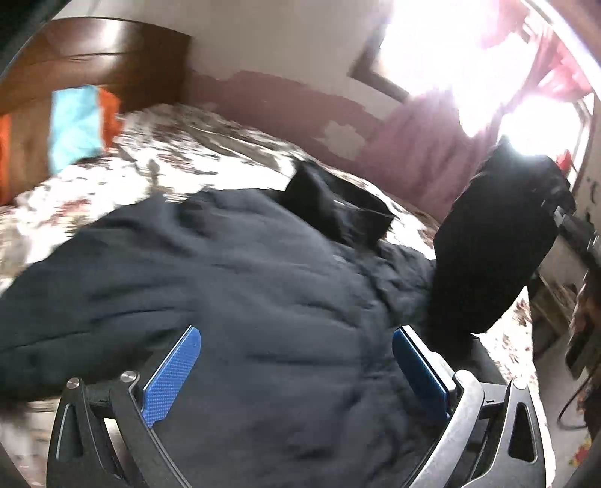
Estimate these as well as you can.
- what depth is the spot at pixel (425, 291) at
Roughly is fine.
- 39 centimeters
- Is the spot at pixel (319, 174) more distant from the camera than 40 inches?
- no
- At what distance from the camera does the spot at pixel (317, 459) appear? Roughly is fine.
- 13 centimeters
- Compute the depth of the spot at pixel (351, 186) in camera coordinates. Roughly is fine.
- 44 centimeters
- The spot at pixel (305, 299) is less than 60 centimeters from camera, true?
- yes
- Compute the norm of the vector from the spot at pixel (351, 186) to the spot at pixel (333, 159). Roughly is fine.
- 69 centimeters
